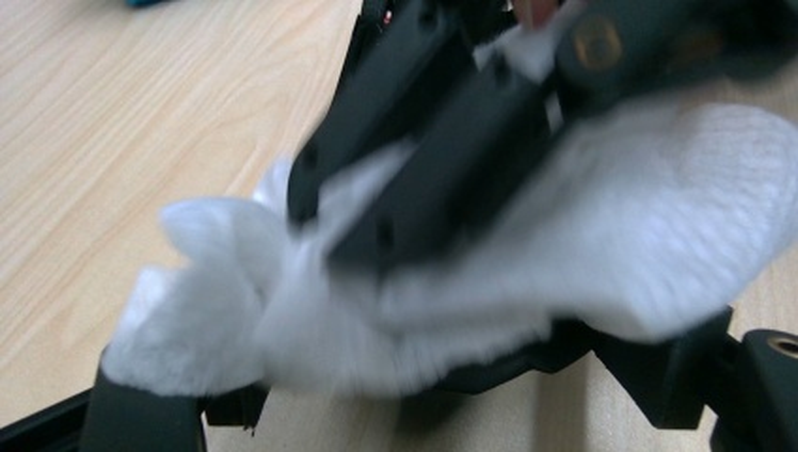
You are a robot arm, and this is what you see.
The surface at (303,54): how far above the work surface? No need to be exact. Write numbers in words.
zero centimetres
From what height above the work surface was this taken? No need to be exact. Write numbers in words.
twelve centimetres
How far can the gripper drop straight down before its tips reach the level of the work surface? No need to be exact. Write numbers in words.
two centimetres
